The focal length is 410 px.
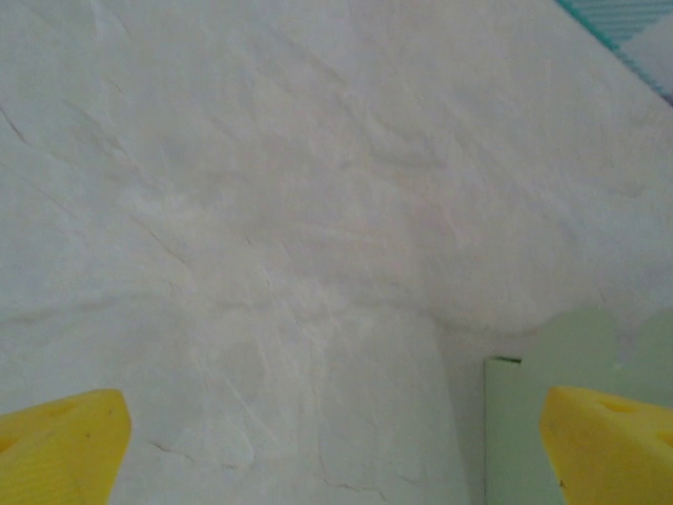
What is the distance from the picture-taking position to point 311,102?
0.943ft

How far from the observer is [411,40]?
0.330 metres

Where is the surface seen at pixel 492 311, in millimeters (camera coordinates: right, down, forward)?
(124, 44, 314)

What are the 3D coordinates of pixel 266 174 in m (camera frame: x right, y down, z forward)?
(-0.041, -0.051, 0.267)

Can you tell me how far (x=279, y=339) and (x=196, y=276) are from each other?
0.062 meters

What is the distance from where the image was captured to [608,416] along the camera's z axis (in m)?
0.074

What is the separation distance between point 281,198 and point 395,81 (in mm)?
136

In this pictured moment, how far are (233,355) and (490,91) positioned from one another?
30.0 cm

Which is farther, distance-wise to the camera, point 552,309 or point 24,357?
point 552,309

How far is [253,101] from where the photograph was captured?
0.272m

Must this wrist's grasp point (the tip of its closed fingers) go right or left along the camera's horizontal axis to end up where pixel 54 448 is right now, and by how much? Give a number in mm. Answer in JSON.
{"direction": "left", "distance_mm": 48}

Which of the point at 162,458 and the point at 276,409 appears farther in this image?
the point at 276,409

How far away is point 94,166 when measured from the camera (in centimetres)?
23.0

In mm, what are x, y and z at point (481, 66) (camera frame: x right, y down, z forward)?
(130, -161, 353)

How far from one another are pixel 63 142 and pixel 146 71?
0.215 feet

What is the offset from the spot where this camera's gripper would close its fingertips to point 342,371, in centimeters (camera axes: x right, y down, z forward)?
(0.7, 4.0, 17.1)

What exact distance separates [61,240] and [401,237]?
8.24 inches

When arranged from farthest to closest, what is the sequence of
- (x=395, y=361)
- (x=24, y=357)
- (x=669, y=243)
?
(x=669, y=243), (x=395, y=361), (x=24, y=357)

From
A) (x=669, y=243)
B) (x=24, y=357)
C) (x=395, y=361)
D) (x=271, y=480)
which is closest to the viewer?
(x=24, y=357)

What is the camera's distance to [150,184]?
0.787ft

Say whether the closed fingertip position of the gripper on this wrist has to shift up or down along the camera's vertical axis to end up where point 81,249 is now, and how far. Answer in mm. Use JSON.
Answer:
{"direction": "up", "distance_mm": 37}

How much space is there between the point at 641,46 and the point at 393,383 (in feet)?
1.474

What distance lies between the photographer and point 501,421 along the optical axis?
0.277 meters

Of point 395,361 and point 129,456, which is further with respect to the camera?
point 395,361

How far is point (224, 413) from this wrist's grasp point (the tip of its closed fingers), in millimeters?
163

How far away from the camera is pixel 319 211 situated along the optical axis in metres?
0.276

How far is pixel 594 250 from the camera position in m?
0.367
